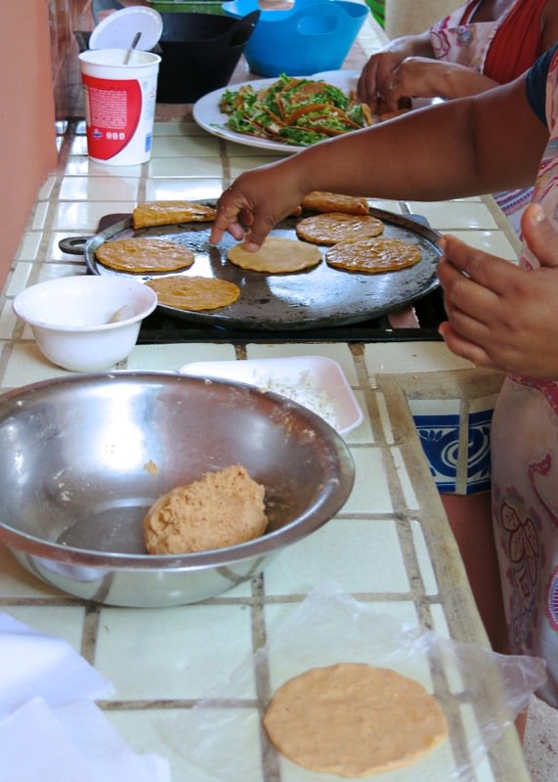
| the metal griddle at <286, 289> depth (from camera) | 180.5 centimetres. |
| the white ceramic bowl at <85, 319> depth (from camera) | 161.6 centimetres. |
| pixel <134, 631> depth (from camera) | 122.9 centimetres. |
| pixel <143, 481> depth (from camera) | 137.1 centimetres. |
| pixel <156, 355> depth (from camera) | 163.4 centimetres. |
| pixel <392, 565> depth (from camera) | 130.3 centimetres. |
